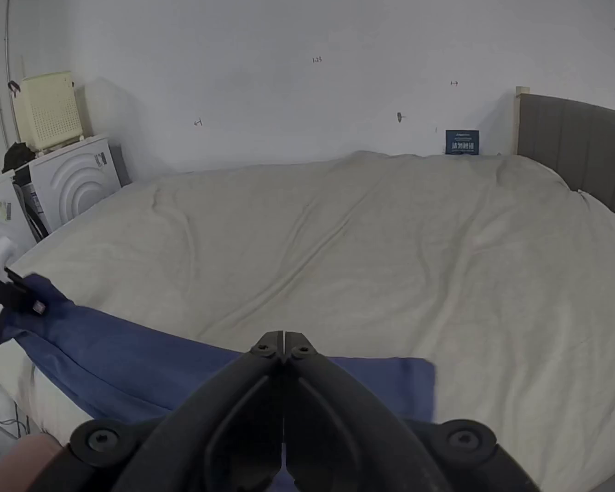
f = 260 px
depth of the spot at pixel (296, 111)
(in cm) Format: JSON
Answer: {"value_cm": 107.0}
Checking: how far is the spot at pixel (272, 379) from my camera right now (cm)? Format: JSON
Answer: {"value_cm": 8.9}
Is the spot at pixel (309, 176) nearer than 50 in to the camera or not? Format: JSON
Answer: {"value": true}
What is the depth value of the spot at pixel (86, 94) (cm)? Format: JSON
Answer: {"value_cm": 110.3}
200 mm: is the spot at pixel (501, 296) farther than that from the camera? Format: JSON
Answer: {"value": true}
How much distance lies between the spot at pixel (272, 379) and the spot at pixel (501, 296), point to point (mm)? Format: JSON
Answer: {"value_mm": 408}
